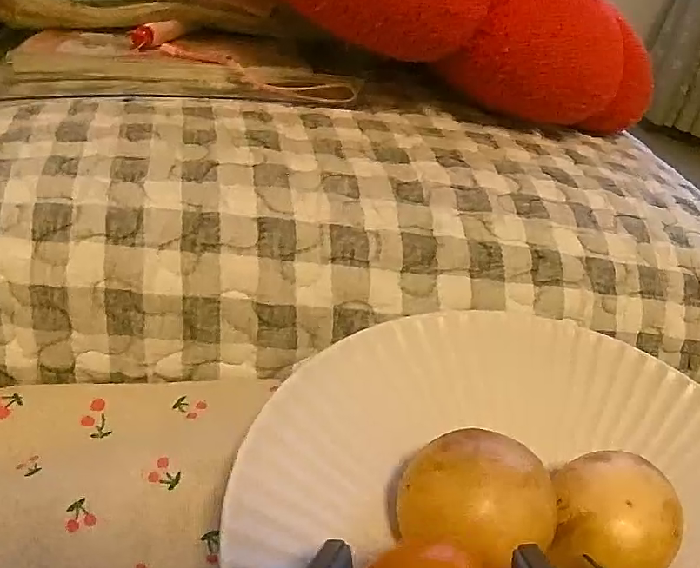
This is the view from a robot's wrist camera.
I'd like the distance from the camera to the surface at (426, 388). Tell me briefly.

23 centimeters.

how far the surface at (150, 432) from the surface at (50, 132)
Answer in a sentence.

I get 16 centimeters.

From where this photo was taken, how far away is the surface at (180, 197)? Answer in a sentence.

It's 26 centimeters away.

Depth ordering question: the surface at (136, 519) in front of the surface at (601, 225) relative to the camera? (Y/N)

Y

Can you tell how far the surface at (50, 132) is from the camera? Tell me briefly.

Close to 28 centimeters.

depth of the surface at (150, 432)
Tell me briefly.

Somewhere near 23 centimeters.

Quick one: depth of the surface at (100, 375)? Tell me briefly.

25 centimeters from the camera.

Based on this photo, what's the distance between the surface at (100, 375) and the surface at (136, 519)? Tell me briefly.

Approximately 7 centimeters.

